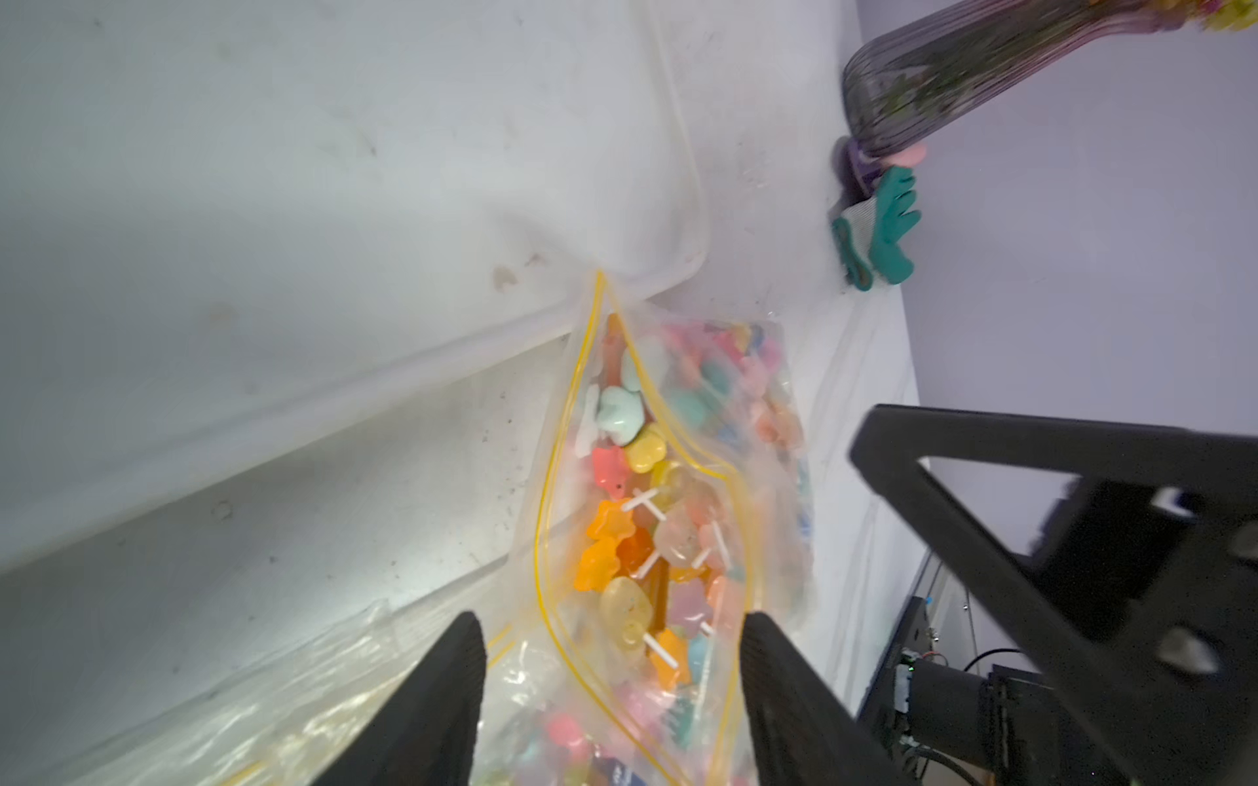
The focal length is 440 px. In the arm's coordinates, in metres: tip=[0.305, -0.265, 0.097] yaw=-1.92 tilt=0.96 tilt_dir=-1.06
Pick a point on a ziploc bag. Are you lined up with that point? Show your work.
Ziploc bag: at (666, 530)
Going straight down, the gripper lands at: (476, 586)
Error right in the image ≈ 0.073 m
Error up in the image ≈ 0.014 m
Image right, in the arm's axes = (cos(yaw), sin(yaw)) = (cos(-1.92), sin(-1.92)) = (-0.342, -0.940)
Image up, in the arm's axes = (-sin(yaw), cos(yaw)) = (0.940, -0.342)
Move = error right × image right + error up × image up = 0.073 × (-0.342, -0.940) + 0.014 × (0.940, -0.342) = (-0.012, -0.073) m
New position = tip + move = (0.305, -0.265) + (-0.012, -0.073) = (0.293, -0.338) m
Distance to move = √((-0.012)² + (-0.073)²) = 0.074 m
Lined up (within 0.02 m)? 0.074 ≥ 0.02, so no
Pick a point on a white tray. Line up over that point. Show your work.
White tray: at (316, 198)
Going straight down, the gripper lands at: (476, 586)
Error right in the image ≈ -0.057 m
Error up in the image ≈ 0.102 m
Image right, in the arm's axes = (cos(yaw), sin(yaw)) = (cos(-1.92), sin(-1.92)) = (-0.342, -0.940)
Image up, in the arm's axes = (-sin(yaw), cos(yaw)) = (0.940, -0.342)
Move = error right × image right + error up × image up = -0.057 × (-0.342, -0.940) + 0.102 × (0.940, -0.342) = (0.115, 0.019) m
New position = tip + move = (0.305, -0.265) + (0.115, 0.019) = (0.420, -0.246) m
Distance to move = √(0.115² + 0.019²) = 0.117 m
Already lined up (within 0.02 m)? 0.117 ≥ 0.02, so no
